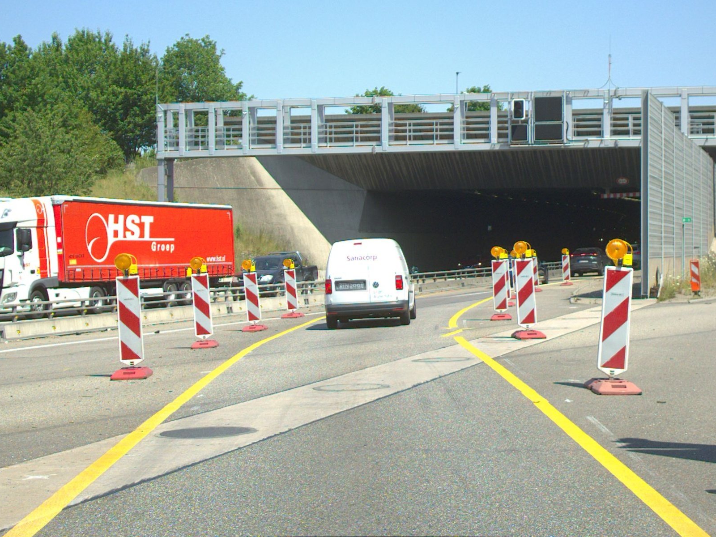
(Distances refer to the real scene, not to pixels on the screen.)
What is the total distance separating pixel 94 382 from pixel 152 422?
5.66m

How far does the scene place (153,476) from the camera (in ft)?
32.3

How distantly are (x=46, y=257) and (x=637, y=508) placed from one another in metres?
42.1

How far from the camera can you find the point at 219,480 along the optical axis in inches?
382

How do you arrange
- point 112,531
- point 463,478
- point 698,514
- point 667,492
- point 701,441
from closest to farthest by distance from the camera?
point 112,531 → point 698,514 → point 667,492 → point 463,478 → point 701,441

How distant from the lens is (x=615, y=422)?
12.9 meters

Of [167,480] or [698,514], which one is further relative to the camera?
[167,480]

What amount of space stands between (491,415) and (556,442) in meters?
2.00

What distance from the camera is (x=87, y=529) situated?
8007 mm

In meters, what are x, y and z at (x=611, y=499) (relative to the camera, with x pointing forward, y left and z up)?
(9.04, -1.50, -1.35)

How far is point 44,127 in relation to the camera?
7388 centimetres

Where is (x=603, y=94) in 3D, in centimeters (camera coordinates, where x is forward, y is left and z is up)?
(7358, -1178, 830)

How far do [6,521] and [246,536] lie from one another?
1.39 m

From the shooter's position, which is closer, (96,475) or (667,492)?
(667,492)

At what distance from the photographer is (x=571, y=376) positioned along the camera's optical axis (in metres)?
17.1

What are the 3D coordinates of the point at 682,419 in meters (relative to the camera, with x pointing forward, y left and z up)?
(13.07, -2.77, -1.28)

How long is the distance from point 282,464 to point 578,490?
83.0 inches

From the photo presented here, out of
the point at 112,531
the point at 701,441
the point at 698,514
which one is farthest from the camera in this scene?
the point at 701,441

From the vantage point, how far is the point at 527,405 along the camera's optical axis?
14.1 meters

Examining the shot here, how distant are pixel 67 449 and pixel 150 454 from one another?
0.80 m

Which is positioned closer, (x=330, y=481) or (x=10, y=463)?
(x=330, y=481)

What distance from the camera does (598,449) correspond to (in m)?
11.2

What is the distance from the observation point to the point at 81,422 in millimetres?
13373
